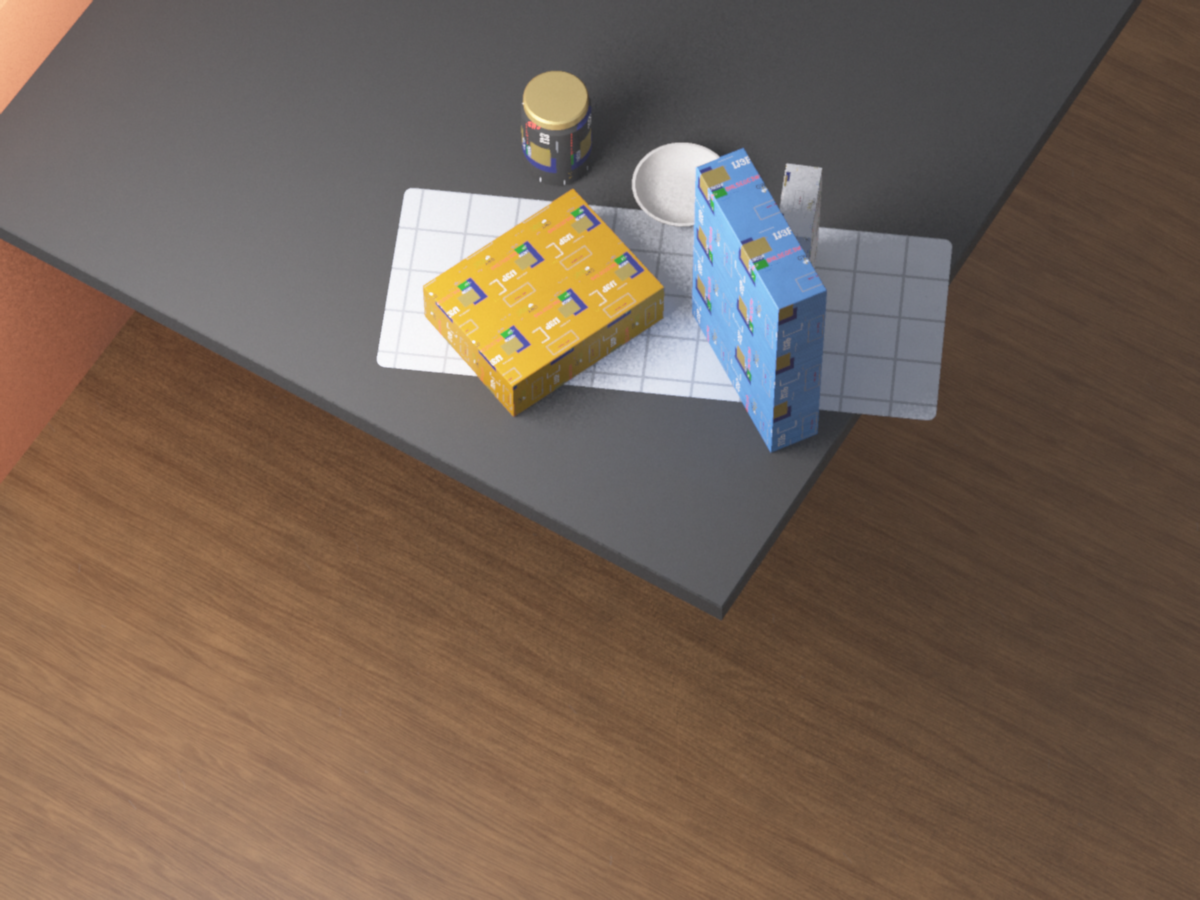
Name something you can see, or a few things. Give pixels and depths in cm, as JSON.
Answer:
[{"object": "bowl", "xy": [670, 182], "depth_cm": 535.6}, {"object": "jar", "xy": [556, 128], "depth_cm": 526.2}]

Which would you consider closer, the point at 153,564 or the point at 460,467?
the point at 460,467

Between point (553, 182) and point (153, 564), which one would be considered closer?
point (553, 182)

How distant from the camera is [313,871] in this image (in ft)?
18.516

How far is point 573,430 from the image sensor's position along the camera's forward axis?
5197mm

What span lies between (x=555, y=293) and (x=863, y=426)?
845 mm

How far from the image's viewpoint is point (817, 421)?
5.169m

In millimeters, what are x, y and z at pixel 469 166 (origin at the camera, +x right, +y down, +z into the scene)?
(-147, -319, 5373)

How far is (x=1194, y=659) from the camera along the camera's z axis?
578.3 cm

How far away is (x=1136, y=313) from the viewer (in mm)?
6035

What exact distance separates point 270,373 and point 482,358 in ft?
0.798

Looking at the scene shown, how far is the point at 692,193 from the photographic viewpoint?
5348 millimetres

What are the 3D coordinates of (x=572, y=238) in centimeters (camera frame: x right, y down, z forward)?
(-3.0, -23.2, 524.5)

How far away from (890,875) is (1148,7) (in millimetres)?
1313

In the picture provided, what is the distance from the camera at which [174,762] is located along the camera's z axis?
571.8cm

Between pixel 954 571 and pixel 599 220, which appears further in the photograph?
pixel 954 571

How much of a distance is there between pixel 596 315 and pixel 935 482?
85.1 centimetres

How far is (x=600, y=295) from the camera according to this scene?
5207 millimetres
